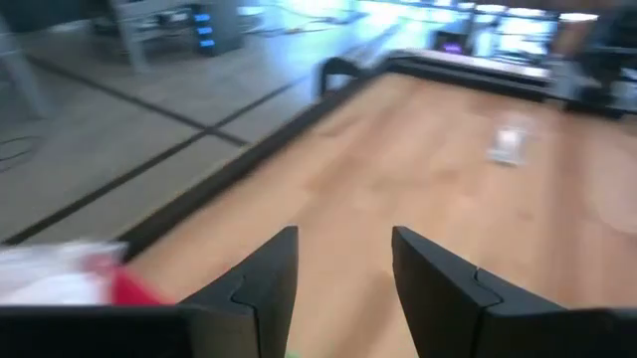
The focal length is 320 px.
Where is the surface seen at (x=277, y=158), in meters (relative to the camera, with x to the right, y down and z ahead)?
(-0.058, -0.031, 0.432)

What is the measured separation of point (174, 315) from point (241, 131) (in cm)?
228.4

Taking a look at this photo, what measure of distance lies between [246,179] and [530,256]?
1.030 feet

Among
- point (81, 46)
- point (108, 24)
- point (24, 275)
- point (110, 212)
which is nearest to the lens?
point (24, 275)

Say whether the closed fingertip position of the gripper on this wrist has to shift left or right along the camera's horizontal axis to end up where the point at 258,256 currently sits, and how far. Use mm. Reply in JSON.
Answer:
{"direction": "left", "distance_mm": 25}

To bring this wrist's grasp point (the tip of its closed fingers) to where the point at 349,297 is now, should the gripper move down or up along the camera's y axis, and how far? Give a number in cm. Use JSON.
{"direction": "down", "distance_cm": 7.8}

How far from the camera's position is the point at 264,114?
241.7cm

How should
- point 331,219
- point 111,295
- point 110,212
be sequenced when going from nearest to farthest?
point 111,295, point 331,219, point 110,212

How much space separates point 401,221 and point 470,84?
0.405 meters

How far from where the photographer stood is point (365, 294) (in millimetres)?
272

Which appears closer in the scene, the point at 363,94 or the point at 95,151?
the point at 363,94

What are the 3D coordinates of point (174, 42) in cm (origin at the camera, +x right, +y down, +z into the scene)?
(-172.1, -165.1, 377.4)

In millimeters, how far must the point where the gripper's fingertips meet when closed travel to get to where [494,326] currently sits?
58

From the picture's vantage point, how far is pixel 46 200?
1.714m

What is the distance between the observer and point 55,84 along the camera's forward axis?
2.925 meters

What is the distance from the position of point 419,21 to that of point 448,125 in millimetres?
3929

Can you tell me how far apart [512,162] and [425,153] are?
110 millimetres

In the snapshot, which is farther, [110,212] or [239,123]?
[239,123]

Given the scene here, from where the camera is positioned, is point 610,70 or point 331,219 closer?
point 331,219

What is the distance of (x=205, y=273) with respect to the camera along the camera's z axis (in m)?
0.290

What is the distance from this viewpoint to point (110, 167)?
75.92 inches

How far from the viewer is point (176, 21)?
3631 mm

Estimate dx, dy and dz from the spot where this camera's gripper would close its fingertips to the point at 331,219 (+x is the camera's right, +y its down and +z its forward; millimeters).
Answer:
(2, 20, 233)

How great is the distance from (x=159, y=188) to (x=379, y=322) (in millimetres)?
1775

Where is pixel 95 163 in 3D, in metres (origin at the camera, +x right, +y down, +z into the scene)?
(-1.392, -0.114, 1.972)

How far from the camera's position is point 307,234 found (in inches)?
12.83

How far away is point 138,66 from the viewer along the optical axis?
3.068 m
